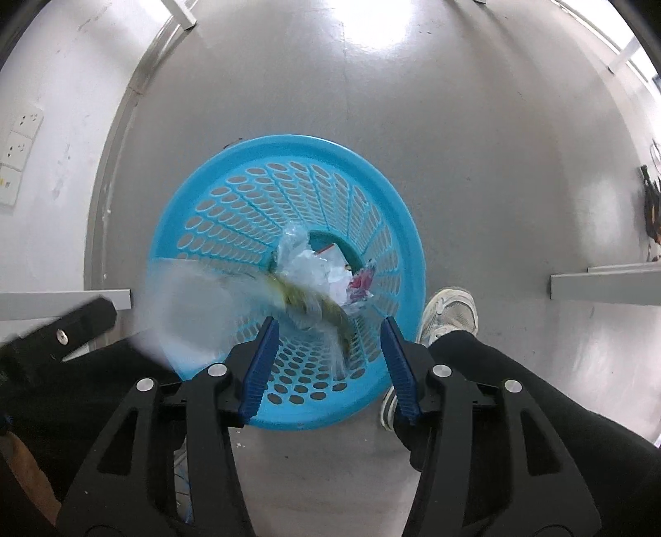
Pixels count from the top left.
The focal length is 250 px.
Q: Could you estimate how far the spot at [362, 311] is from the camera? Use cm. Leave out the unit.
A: 32.6
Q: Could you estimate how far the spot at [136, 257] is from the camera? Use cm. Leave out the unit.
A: 50.9
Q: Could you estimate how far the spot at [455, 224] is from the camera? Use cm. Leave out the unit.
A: 42.3
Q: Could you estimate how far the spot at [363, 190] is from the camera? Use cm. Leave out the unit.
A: 21.5
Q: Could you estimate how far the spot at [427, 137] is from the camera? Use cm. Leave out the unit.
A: 43.9
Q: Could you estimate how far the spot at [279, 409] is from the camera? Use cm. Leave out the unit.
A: 20.9
